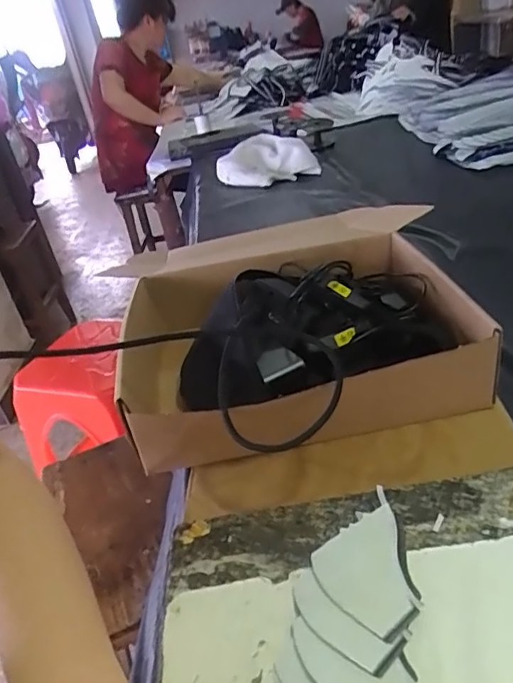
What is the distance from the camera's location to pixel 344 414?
18.13 inches

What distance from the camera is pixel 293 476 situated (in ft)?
1.468

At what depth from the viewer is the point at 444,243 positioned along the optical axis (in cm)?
83.7

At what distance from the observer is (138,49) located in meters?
2.348

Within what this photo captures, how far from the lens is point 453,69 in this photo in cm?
143.5

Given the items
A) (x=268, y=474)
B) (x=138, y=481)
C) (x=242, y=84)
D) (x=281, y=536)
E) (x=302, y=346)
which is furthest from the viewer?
(x=242, y=84)

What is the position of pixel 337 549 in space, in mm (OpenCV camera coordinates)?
(54, 139, 353)

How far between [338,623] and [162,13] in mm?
2462

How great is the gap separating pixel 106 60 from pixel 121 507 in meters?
2.020

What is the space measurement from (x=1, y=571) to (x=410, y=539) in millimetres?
255

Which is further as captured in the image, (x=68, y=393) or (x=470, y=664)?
(x=68, y=393)

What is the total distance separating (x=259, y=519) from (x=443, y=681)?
0.155 metres

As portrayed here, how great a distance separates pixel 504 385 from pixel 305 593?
0.294 m

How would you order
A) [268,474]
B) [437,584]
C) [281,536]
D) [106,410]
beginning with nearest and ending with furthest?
[437,584]
[281,536]
[268,474]
[106,410]

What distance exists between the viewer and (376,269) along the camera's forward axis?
64.8 cm

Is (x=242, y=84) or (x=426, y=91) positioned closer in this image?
(x=426, y=91)

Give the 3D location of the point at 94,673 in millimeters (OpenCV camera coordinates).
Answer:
(-80, 164, 262)

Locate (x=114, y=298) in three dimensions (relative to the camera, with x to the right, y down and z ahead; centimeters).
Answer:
(-70.4, -21.2, 261.1)

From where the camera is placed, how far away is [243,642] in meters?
0.315

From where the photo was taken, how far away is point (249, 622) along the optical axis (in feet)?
1.065

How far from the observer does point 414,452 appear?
1.453 ft

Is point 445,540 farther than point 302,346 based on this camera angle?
No

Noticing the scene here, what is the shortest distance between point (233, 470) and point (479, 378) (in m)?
0.227
